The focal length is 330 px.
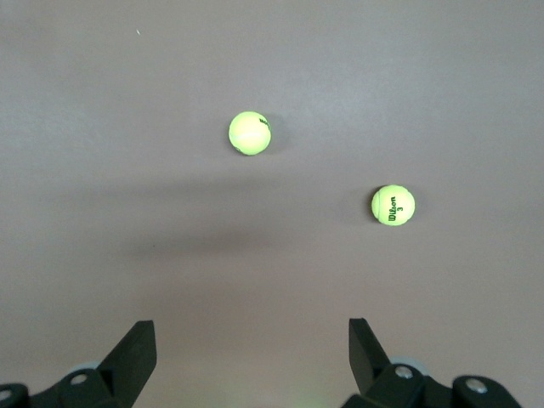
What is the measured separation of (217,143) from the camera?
0.566 metres

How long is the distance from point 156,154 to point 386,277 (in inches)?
18.61

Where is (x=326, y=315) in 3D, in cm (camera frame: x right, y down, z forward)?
(10.1, 21.3, 63.3)

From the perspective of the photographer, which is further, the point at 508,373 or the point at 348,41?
the point at 508,373

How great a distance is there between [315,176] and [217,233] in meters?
0.205

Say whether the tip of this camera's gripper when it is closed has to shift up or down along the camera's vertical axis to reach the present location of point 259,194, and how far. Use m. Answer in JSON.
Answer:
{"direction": "up", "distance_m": 0.079}

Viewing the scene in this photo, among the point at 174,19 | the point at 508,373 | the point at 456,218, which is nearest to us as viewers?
the point at 174,19

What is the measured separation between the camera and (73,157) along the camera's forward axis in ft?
1.890

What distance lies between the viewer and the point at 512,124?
548 mm

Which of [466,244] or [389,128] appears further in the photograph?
[466,244]

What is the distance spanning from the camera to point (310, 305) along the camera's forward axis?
62.9 cm

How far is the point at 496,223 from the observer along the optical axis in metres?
0.586

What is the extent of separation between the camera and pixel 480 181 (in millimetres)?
570

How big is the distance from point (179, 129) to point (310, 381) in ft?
1.810

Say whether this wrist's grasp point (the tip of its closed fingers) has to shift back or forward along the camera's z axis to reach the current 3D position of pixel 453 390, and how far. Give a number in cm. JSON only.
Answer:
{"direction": "back", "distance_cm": 6.4}

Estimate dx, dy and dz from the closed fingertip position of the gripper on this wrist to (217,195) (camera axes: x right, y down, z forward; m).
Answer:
(-0.090, -0.078, 0.422)

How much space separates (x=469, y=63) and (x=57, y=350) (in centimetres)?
93.3

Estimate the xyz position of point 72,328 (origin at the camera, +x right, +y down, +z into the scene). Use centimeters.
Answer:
(-40.3, 24.7, 65.2)

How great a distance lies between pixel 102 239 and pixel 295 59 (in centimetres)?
47.0

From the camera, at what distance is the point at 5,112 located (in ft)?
1.839

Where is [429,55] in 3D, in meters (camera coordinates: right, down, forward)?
(0.251, -0.242, 0.527)

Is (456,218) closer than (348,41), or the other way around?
(348,41)

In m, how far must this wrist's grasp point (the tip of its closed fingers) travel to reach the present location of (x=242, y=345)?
0.536

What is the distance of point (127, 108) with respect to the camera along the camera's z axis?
556mm

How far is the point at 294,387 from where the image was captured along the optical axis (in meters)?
0.669

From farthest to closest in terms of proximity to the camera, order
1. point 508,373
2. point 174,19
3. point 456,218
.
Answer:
point 508,373 > point 456,218 > point 174,19

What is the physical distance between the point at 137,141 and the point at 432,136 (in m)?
0.506
